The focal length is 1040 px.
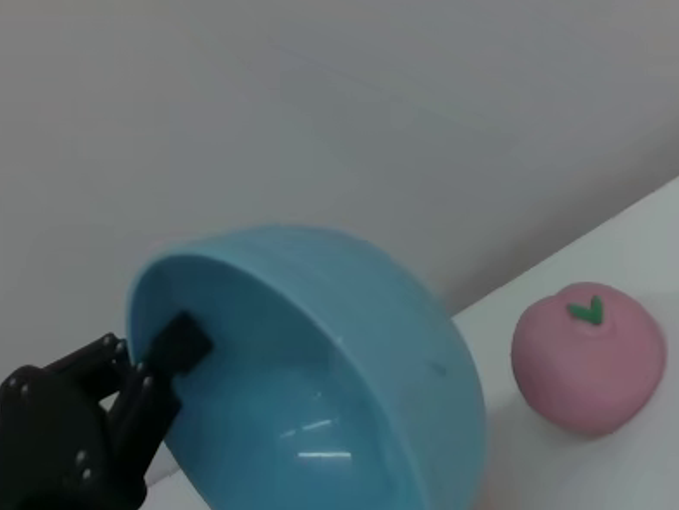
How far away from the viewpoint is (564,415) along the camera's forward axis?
44.8 cm

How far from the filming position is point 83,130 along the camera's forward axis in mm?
615

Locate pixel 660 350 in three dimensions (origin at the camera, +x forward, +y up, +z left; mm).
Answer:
(447, -41, -139)

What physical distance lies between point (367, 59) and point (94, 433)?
0.238m

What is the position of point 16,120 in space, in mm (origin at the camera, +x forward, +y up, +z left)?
(619, 77, 184)

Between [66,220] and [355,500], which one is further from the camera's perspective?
[66,220]

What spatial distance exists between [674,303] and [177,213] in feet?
1.064

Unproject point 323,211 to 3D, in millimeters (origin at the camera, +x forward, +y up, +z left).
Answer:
(633, 26, 9)

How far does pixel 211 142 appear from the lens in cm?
60.5

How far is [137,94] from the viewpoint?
1.920ft

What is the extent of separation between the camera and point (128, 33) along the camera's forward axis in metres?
0.553

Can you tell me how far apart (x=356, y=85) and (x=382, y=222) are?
0.106 metres

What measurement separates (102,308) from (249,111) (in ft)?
0.785

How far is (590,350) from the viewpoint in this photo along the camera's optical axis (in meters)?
0.442

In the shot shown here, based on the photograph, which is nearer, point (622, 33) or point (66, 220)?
point (622, 33)

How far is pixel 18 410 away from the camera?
41.9cm

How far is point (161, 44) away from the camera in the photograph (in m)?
0.555

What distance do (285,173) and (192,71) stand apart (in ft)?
0.274

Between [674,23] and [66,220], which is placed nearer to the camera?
[674,23]

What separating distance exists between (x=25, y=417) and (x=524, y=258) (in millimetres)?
320

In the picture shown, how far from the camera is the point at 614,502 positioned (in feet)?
1.377
